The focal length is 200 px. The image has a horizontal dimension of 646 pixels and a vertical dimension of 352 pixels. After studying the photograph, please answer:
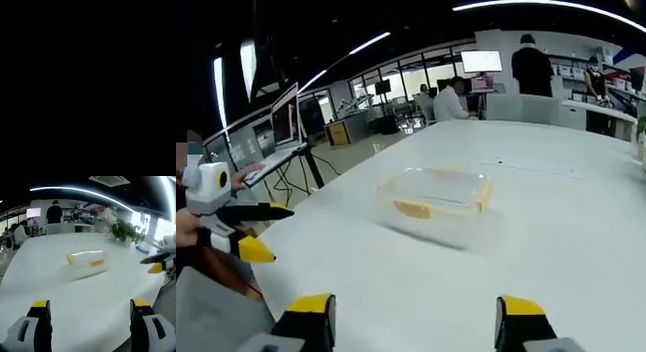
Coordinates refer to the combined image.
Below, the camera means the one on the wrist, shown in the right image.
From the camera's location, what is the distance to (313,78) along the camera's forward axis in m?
4.672

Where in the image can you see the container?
[436, 200]

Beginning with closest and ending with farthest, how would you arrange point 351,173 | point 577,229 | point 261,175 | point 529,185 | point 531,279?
point 531,279
point 577,229
point 529,185
point 261,175
point 351,173

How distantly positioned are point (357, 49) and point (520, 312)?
16.198 ft

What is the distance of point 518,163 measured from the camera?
0.466 meters

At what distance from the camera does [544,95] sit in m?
1.644

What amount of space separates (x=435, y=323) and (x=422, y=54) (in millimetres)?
5538

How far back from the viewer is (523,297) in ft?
0.528

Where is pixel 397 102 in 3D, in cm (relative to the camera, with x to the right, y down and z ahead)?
(-36.0, -200.6, 499.3)

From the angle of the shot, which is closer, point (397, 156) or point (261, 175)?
point (261, 175)

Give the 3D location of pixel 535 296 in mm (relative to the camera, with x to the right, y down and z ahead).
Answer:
(143, 132, 156)

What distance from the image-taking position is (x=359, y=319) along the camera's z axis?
0.180 metres

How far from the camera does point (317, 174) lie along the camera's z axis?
2.783ft

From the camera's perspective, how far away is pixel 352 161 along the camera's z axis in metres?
3.100

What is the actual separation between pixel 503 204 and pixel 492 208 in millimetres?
25

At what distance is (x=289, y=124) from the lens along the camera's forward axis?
0.652m

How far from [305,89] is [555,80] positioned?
243.67 inches

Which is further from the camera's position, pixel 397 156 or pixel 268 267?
pixel 397 156
